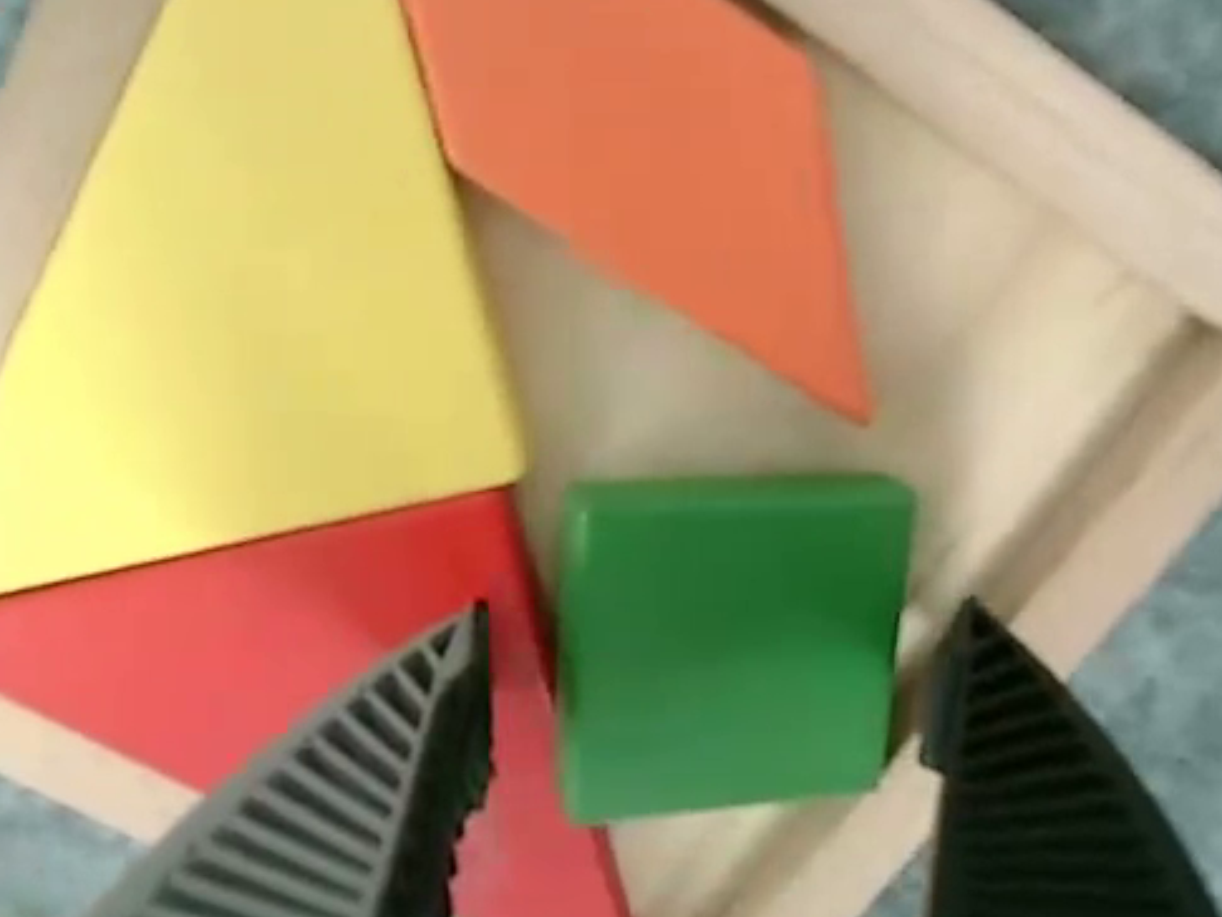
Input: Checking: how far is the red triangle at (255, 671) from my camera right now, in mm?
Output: 123mm
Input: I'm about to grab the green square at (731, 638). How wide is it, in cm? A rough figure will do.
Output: 4cm
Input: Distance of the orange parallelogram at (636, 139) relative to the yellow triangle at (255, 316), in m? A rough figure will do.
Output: 0.04m
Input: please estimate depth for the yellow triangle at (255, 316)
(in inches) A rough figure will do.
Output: 4in
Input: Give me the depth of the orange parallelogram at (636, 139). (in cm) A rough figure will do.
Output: 10cm
